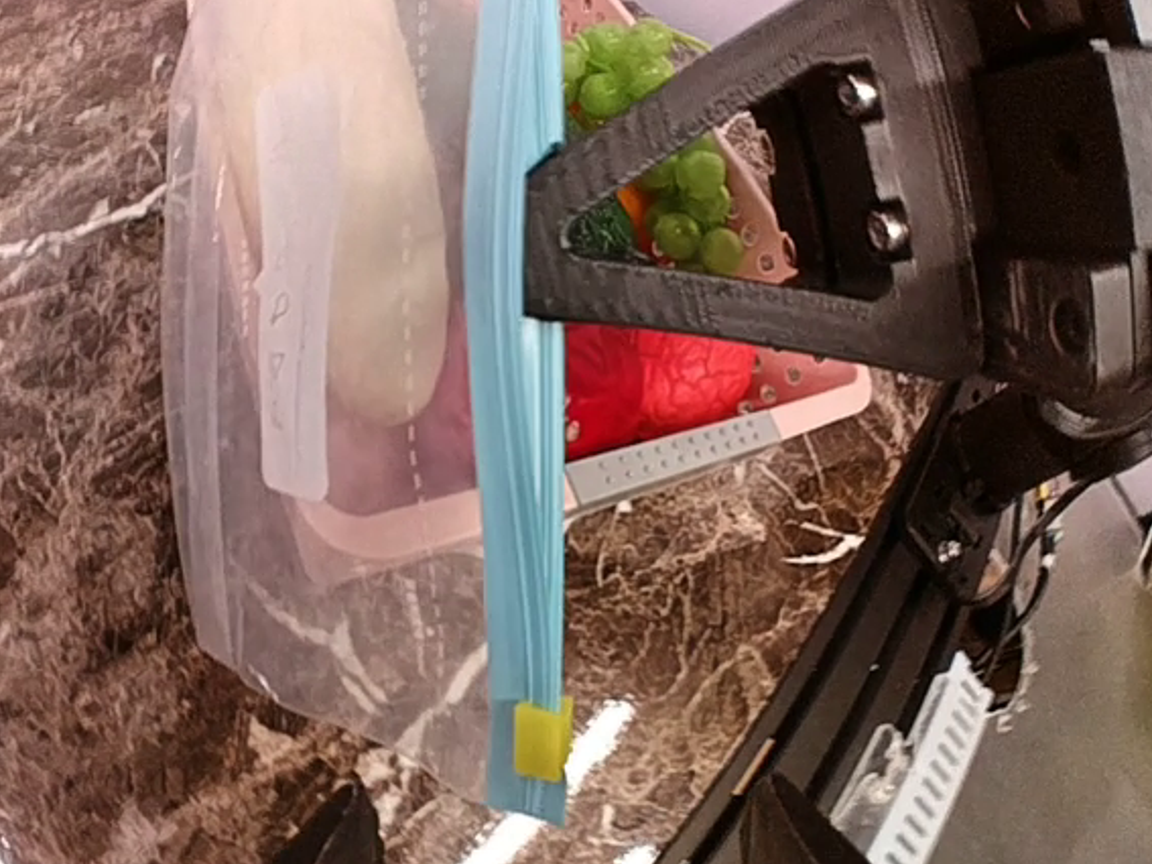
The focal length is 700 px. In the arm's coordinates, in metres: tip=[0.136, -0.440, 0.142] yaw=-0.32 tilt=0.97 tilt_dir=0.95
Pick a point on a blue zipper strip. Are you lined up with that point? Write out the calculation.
Blue zipper strip: at (517, 112)
Spot straight below the gripper: (491, 809)
Gap right in the image ≈ -0.023 m (measured parallel to the ground, though from here the point appears right of the landing spot)
Gap up in the image ≈ 0.095 m
Image right, in the arm's axes = (cos(yaw), sin(yaw)) = (cos(-0.32), sin(-0.32)) = (0.949, -0.315)
Image up, in the arm's axes = (-sin(yaw), cos(yaw)) = (0.315, 0.949)
Move = gap right × image right + gap up × image up = -0.023 × (0.949, -0.315) + 0.095 × (0.315, 0.949) = (0.008, 0.097) m
Target = tip + move = (0.136, -0.440) + (0.008, 0.097) = (0.144, -0.343) m
Distance to move = √(0.008² + 0.097²) = 0.097 m
Lined up (within 0.02 m)? 0.097 ≥ 0.02, so no
